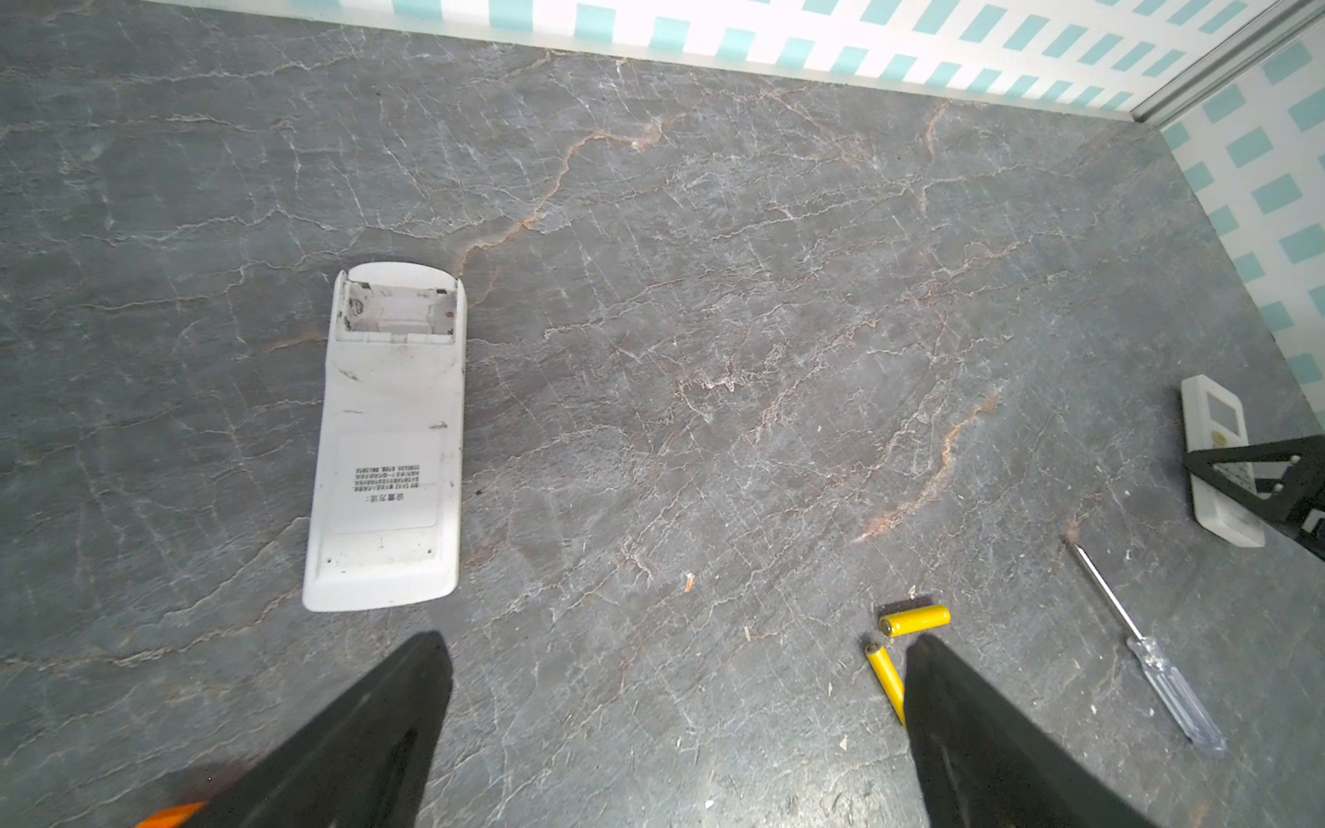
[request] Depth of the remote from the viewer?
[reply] roughly 8.0 in
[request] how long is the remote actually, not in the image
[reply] roughly 5.8 in
